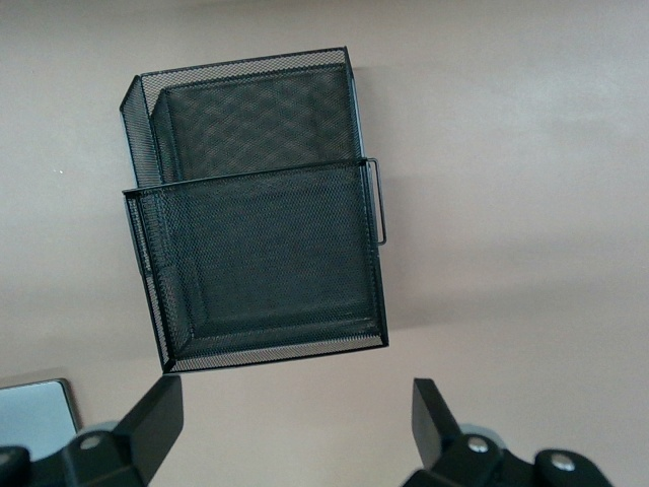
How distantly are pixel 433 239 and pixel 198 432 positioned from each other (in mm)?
458

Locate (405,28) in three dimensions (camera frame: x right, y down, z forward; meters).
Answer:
(0.102, -0.282, 0.508)

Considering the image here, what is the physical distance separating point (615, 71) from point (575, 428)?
20.55 inches

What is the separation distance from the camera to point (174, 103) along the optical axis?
51.8 cm

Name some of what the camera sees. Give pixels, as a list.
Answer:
- mesh basket [259, 259]

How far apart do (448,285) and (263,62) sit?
1.285 ft

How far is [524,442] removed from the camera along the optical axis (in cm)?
60.5

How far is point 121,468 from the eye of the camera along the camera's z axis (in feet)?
0.295

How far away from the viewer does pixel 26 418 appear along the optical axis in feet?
1.933

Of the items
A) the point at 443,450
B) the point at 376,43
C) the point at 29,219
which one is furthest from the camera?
the point at 29,219

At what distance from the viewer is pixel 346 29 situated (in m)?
0.508

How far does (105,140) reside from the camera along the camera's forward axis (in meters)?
0.528

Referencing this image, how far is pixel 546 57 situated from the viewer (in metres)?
0.514

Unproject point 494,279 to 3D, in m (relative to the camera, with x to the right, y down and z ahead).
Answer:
(0.240, 0.049, 0.562)

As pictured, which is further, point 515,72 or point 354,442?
point 354,442

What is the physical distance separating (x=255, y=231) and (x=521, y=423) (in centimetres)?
49.8

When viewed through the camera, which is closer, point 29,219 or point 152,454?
point 152,454

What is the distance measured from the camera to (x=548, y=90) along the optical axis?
1.710 feet
